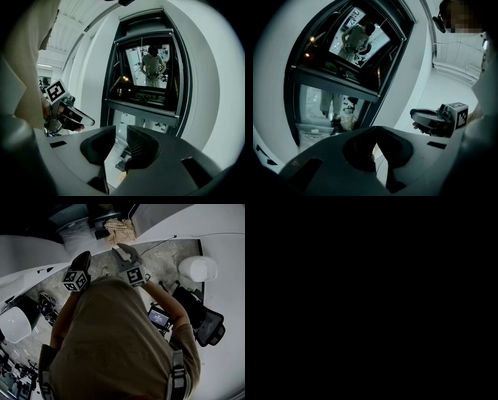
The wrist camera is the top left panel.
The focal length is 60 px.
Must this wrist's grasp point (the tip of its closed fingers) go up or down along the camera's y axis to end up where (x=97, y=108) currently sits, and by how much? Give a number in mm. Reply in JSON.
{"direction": "down", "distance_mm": 66}

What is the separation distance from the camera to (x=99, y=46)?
48.6 cm

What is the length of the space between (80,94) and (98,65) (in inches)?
13.40

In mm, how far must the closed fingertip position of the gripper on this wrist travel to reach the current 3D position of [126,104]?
434

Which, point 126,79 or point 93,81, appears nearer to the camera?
point 93,81

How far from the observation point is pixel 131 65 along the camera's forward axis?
1019 millimetres

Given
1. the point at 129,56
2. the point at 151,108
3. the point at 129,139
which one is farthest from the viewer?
the point at 129,56

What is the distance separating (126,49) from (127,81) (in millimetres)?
527

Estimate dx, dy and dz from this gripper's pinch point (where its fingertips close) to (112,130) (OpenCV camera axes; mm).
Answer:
(-9, 4, -15)

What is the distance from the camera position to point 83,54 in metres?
1.04

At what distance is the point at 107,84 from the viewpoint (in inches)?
26.31

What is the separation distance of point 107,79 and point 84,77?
27.3 centimetres

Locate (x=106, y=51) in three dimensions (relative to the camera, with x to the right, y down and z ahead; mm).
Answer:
(-174, -556, 581)

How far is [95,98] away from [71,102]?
40.6 centimetres

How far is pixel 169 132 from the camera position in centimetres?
40.9

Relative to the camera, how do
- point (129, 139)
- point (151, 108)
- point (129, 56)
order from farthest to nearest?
point (129, 56), point (151, 108), point (129, 139)

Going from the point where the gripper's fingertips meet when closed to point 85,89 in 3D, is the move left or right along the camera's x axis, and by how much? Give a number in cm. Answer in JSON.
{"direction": "left", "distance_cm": 31.9}

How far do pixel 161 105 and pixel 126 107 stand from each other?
473mm

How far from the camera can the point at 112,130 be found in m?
0.09

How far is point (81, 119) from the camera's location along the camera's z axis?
151 mm

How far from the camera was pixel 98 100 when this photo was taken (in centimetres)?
61.3

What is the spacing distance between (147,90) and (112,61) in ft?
2.66

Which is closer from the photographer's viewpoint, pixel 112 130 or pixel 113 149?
pixel 112 130

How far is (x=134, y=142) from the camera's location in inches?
3.06

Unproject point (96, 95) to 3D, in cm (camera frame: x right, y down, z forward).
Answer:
(-26.3, -2.1, 58.6)

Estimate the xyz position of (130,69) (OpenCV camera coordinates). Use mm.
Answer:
(176, -533, 1030)

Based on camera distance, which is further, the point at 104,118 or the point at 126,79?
the point at 126,79
